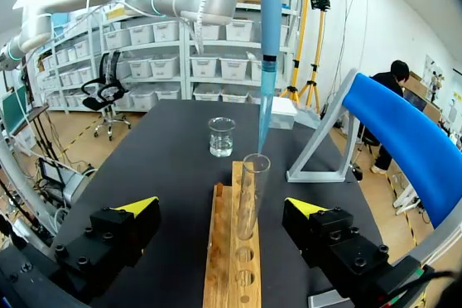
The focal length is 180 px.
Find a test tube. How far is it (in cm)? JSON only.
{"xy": [257, 164], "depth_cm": 13.2}
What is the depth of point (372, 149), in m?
1.723
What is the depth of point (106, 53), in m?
1.560
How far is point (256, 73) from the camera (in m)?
1.733
